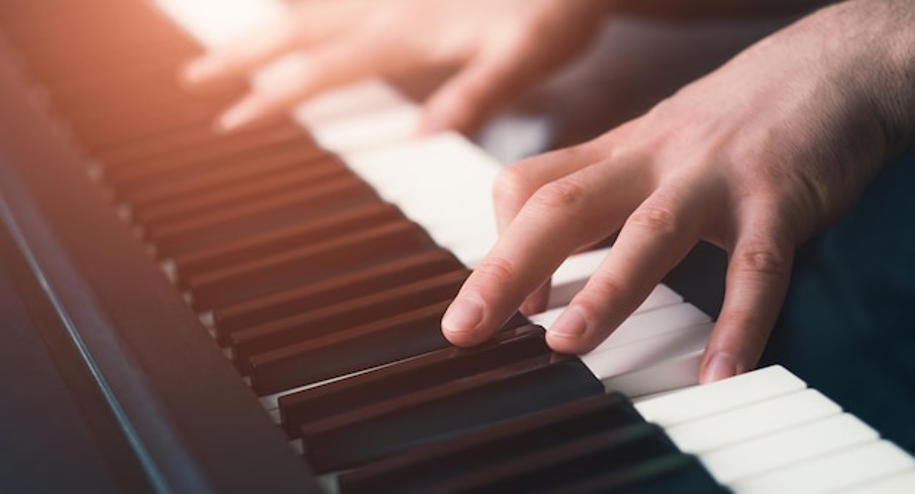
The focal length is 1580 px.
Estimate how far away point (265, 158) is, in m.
0.663
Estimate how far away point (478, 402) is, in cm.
45.2
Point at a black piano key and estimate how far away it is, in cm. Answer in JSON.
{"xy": [445, 412], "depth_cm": 44.9}
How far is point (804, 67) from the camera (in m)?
0.587
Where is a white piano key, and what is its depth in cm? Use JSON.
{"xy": [752, 421], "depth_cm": 43.5}
